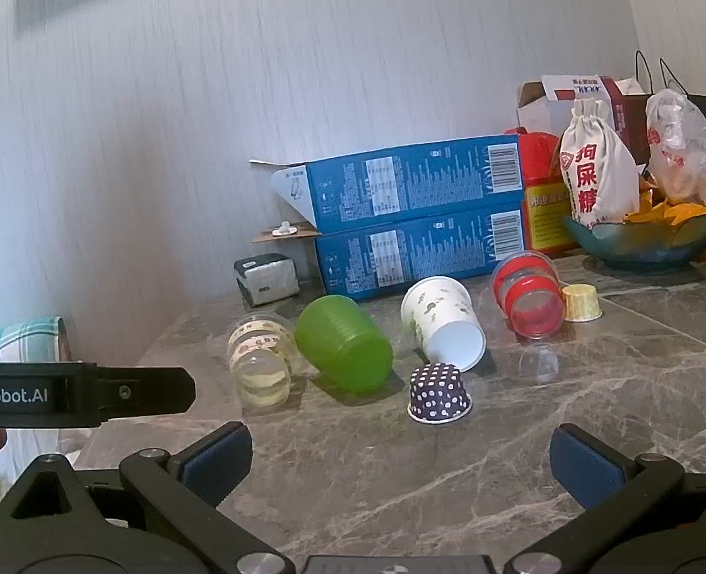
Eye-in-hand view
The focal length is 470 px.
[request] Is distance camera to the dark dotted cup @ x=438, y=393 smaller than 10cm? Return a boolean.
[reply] False
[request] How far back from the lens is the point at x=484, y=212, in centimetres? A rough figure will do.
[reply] ~65cm.
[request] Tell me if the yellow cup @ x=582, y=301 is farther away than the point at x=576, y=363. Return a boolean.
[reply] True
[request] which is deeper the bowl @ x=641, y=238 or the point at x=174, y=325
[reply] The point at x=174, y=325.
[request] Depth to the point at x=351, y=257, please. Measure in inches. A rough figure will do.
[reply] ~25in.
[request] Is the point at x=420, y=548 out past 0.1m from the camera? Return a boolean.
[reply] True
